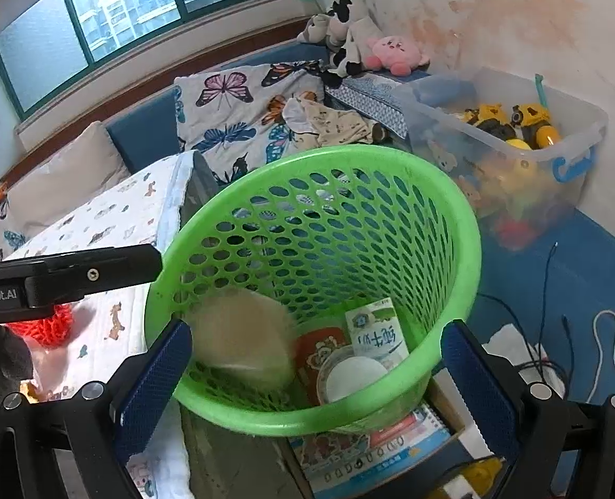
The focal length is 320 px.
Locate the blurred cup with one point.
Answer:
(240, 340)

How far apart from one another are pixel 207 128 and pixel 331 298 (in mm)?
928

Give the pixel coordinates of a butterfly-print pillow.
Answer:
(240, 114)

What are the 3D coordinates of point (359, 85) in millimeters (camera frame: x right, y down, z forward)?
(180, -572, 1021)

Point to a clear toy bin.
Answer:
(513, 141)

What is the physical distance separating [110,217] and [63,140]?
130.5 cm

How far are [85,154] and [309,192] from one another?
115.0 cm

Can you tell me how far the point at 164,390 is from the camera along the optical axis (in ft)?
0.293

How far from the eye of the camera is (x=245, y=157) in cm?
107.6

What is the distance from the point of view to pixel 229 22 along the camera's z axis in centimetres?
153.5

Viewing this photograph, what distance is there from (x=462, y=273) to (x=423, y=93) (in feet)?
2.252

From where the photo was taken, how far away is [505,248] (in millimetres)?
559

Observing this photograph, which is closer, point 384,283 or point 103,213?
point 384,283

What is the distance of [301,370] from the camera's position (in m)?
0.366

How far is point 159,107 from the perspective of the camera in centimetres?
111.5

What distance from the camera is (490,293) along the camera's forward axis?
50.7 cm

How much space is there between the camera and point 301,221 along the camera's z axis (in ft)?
1.207

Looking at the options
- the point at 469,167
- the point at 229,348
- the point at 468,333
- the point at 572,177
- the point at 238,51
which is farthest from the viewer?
the point at 238,51

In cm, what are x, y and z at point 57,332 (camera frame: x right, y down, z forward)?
(-27.0, 9.3, 26.5)

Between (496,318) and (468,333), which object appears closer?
(468,333)
